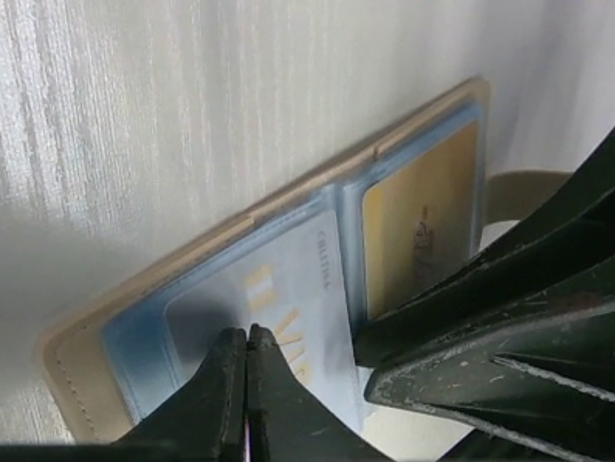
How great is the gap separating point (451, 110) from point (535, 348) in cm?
7.5

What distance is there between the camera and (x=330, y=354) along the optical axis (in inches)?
7.23

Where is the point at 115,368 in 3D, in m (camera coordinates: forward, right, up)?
(0.129, -0.042, -0.030)

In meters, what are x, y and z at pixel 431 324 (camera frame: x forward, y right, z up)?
(0.186, 0.037, -0.028)

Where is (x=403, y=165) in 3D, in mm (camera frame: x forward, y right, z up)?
(180, 27, 19)

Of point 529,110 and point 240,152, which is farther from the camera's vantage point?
point 529,110

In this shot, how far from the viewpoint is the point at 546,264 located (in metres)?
0.183

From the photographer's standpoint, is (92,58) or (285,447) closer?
(285,447)

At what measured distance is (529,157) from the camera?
0.811ft

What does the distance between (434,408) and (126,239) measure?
4.20 inches

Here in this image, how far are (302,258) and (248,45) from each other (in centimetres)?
5.7

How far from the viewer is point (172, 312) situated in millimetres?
136

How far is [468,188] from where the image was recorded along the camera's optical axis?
0.210m

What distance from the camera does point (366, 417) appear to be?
21.3 centimetres

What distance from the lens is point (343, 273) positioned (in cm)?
17.5

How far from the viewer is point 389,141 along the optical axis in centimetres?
17.5

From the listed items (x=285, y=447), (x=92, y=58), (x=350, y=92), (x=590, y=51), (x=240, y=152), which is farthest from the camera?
(x=590, y=51)

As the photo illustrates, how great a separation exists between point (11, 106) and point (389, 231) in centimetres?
11.5

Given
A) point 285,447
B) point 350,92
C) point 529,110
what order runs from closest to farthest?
point 285,447 → point 350,92 → point 529,110

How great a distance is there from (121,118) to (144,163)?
0.035 ft

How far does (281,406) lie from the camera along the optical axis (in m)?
0.092

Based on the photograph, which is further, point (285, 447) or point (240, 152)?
point (240, 152)

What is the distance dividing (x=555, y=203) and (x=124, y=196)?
13.0 centimetres
